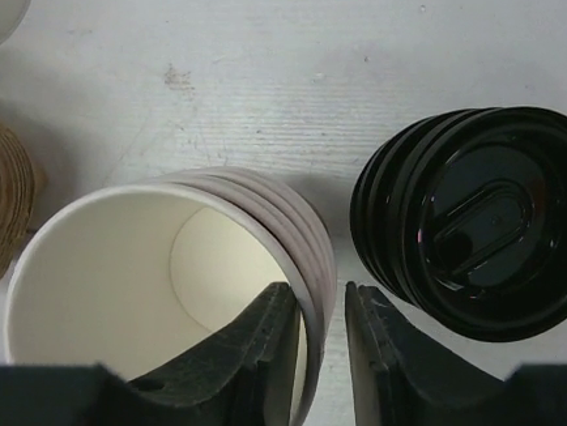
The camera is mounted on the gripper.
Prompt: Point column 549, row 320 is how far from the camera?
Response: 194 millimeters.

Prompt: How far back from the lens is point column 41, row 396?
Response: 33 millimeters.

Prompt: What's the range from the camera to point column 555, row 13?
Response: 253 millimeters.

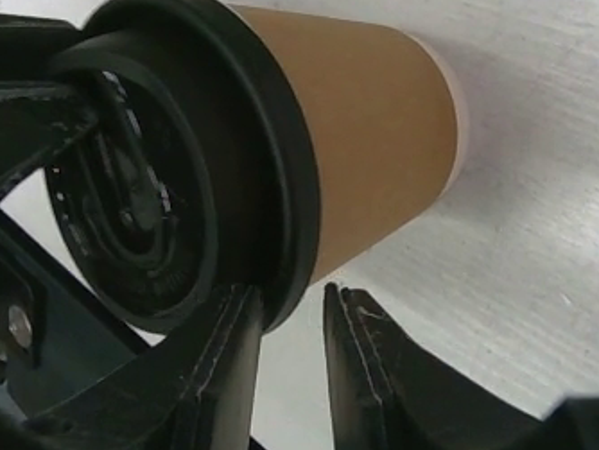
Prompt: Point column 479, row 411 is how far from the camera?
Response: 82 millimeters.

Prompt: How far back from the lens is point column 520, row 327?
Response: 222 millimeters.

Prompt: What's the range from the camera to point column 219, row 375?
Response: 95 millimeters.

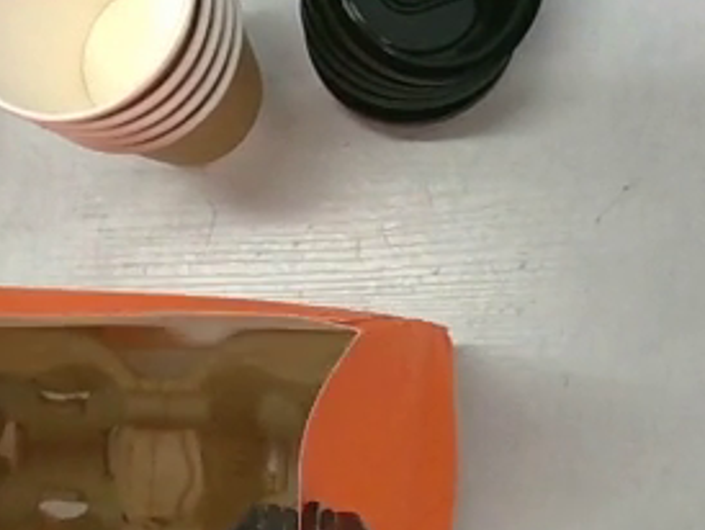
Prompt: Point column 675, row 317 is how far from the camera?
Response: 425 millimeters.

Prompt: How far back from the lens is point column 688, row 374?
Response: 421 millimeters.

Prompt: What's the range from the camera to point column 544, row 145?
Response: 442 millimeters.

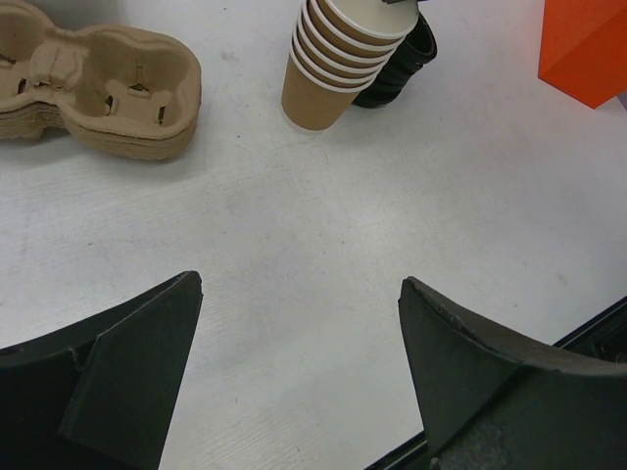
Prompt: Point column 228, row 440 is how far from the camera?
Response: 311 millimeters.

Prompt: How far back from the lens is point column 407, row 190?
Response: 445 millimeters.

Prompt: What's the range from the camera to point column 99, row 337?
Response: 84 millimeters.

